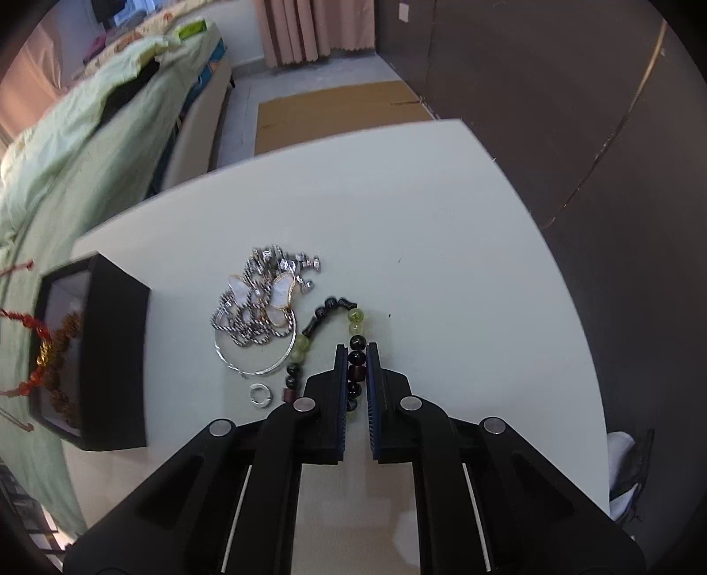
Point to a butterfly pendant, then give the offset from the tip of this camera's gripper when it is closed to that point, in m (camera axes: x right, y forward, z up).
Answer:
(260, 300), offset (-0.054, 0.019, 0.027)

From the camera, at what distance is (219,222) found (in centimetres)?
17.9

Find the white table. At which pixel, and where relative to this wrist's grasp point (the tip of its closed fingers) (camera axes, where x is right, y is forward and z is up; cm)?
(441, 264), offset (5.1, 2.6, 4.7)

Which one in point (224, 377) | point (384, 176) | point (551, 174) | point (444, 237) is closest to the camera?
point (224, 377)

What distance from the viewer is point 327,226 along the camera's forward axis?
17.1 centimetres

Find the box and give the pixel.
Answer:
(114, 353)

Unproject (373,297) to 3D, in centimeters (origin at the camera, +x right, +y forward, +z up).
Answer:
(1.1, 15.1, -0.8)

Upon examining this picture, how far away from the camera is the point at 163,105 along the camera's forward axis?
16.39 inches

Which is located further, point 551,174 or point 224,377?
point 551,174

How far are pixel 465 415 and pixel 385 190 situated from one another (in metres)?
0.15

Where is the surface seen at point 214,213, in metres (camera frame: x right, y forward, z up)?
(-0.107, 0.183, 0.053)

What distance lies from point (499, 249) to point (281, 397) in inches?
6.19

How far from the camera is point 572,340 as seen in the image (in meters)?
0.13

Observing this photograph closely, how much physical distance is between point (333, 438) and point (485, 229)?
15.3 centimetres

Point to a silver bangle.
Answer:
[260, 358]

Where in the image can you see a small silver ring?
(259, 395)

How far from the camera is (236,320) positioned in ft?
0.49

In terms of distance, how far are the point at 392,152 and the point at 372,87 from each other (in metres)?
1.12

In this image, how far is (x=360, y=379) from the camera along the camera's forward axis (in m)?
0.12

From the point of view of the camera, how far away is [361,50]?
1.17 meters

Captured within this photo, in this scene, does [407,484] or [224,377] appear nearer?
[407,484]

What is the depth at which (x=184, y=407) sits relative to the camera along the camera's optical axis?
0.425ft
